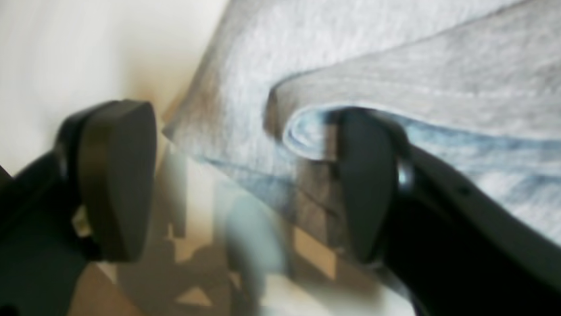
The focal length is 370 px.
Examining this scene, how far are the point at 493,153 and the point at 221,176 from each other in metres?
0.103

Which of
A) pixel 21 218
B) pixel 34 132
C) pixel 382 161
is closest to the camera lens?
pixel 21 218

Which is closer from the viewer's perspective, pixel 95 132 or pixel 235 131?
pixel 95 132

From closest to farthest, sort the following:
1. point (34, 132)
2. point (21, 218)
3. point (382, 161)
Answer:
point (21, 218) → point (382, 161) → point (34, 132)

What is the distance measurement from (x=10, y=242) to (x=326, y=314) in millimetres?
121

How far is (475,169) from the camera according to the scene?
4.27 inches

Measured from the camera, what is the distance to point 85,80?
193 mm

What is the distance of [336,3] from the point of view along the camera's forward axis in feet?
0.407

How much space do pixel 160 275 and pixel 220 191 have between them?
2.08 inches

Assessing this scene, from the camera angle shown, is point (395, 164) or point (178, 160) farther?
point (178, 160)

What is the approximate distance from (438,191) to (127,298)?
167 mm

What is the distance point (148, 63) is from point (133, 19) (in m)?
0.026

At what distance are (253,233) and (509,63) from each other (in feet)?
0.355

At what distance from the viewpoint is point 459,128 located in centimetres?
10.7

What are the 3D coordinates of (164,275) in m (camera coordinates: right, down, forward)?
(-0.056, 0.057, 0.174)

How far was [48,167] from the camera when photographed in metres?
0.074

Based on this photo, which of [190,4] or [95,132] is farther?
[190,4]

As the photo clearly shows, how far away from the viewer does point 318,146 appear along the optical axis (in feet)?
0.376

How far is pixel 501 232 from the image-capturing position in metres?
0.064

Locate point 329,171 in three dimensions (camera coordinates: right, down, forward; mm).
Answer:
(17, 5, 136)

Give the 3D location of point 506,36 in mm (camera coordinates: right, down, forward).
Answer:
(65, -35, 115)

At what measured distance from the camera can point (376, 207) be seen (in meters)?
0.087

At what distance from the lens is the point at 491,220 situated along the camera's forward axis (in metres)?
0.067
